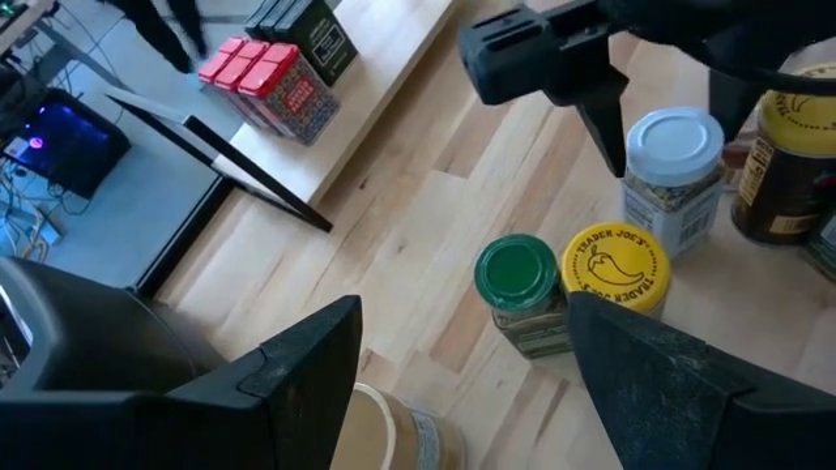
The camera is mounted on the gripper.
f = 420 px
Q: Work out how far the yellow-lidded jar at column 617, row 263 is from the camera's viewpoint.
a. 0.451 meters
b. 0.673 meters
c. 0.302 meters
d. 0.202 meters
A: d
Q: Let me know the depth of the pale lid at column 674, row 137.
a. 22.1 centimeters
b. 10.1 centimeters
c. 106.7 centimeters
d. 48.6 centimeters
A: a
